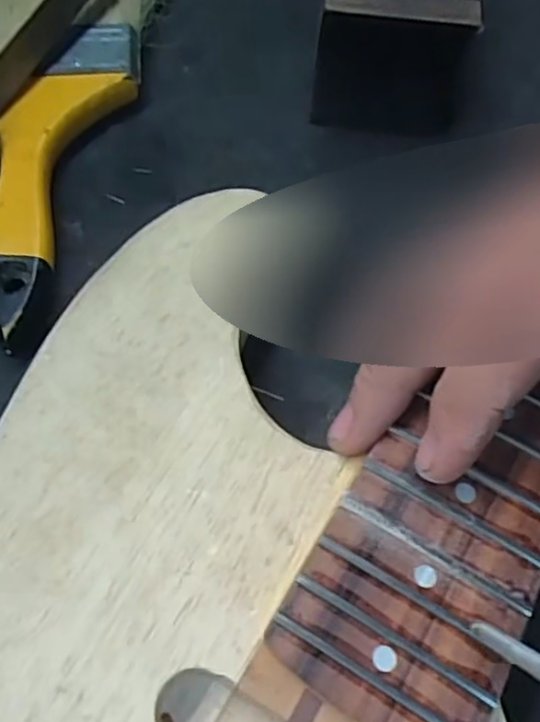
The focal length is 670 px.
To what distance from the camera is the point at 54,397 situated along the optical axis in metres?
0.20

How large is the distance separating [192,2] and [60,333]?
8.96 inches

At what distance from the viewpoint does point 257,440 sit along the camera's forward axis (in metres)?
0.20

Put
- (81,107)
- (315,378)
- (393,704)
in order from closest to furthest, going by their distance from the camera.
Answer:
(393,704) → (315,378) → (81,107)

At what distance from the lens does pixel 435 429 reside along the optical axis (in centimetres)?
18.0

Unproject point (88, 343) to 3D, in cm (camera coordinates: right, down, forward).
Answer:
(-6.0, -0.6, 21.5)

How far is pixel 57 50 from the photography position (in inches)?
11.94

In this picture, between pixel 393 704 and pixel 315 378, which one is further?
pixel 315 378

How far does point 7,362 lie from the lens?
24.8 cm

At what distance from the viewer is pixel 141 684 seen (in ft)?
0.56

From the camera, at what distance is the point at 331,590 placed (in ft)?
0.58

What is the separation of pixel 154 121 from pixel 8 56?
0.226 ft

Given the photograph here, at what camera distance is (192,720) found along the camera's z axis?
18.4cm

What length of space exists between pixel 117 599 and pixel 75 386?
6.7 cm

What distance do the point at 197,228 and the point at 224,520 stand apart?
0.10m

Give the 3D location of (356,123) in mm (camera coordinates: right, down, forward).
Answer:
(41, -113, 322)

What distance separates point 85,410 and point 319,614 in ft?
0.30

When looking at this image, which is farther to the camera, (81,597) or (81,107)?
(81,107)

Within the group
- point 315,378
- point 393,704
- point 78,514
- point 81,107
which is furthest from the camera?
point 81,107

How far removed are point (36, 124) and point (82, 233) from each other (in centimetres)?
5.4

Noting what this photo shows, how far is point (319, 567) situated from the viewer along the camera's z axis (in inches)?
7.12

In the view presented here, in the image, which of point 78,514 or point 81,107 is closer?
point 78,514

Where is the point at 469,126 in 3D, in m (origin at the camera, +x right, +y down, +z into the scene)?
(0.097, -0.114, 0.334)
